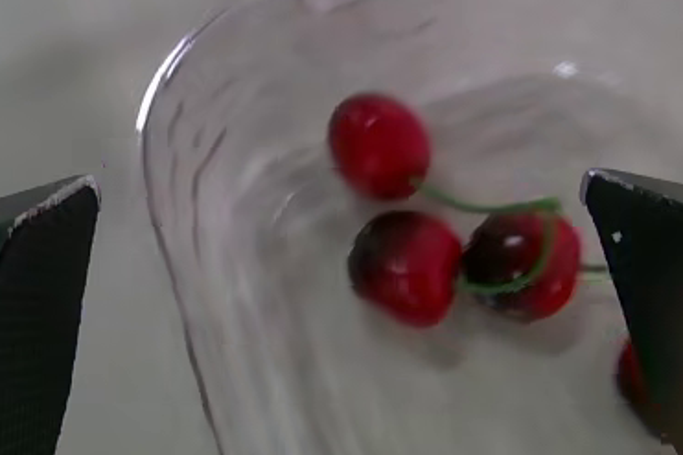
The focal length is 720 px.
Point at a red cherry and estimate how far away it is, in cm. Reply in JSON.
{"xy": [378, 139], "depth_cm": 20.4}
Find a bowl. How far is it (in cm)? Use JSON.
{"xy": [451, 452], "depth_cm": 19.4}
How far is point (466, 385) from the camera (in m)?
0.199
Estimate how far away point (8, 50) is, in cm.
24.7
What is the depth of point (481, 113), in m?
0.227
